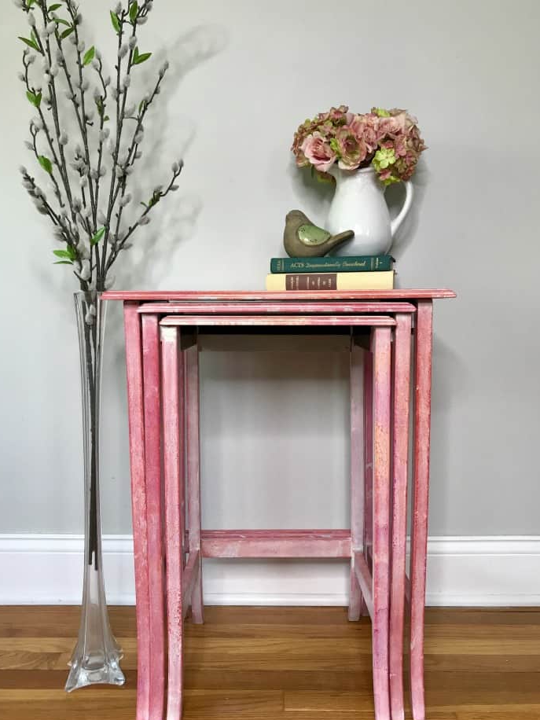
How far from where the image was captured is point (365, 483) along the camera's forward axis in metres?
1.40

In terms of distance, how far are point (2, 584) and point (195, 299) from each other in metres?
1.00

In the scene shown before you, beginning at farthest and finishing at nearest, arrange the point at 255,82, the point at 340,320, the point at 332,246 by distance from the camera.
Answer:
the point at 255,82 > the point at 332,246 > the point at 340,320

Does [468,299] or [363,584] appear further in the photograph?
[468,299]

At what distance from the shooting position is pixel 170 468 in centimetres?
102

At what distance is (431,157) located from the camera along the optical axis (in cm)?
145

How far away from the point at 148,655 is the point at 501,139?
1.38m

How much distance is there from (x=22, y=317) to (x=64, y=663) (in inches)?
31.9

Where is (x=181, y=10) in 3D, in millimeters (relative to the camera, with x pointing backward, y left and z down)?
(-1409, 214, -841)

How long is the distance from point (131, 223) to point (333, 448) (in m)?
0.76

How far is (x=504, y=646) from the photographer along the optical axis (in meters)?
1.32

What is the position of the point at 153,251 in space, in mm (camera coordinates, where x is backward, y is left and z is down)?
(-1460, 290, -271)

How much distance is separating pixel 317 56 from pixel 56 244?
2.59ft

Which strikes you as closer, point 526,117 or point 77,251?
point 77,251

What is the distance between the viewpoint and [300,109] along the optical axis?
143 cm

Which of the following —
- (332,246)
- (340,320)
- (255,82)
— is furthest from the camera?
(255,82)

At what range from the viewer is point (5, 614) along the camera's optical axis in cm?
145

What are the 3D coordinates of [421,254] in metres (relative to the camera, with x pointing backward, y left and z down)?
(-1.46, -0.37, -0.26)

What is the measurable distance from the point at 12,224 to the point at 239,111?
0.63 m

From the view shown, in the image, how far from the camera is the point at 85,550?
3.85 feet

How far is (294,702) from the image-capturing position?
44.1 inches

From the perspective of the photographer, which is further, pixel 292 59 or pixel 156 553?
pixel 292 59

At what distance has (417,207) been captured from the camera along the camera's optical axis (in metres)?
1.45
